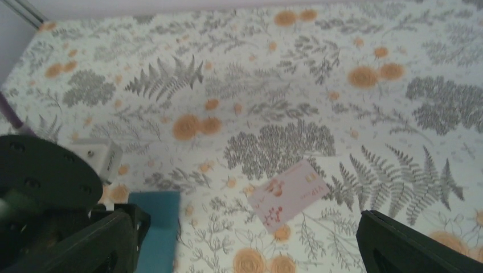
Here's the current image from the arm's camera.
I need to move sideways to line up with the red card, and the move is 45mm right.
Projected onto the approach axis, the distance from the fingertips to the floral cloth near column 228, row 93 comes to 320mm.
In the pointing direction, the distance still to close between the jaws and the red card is 181mm.
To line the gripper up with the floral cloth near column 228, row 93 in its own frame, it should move 33mm left and 33mm down.
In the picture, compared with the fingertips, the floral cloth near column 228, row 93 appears higher.
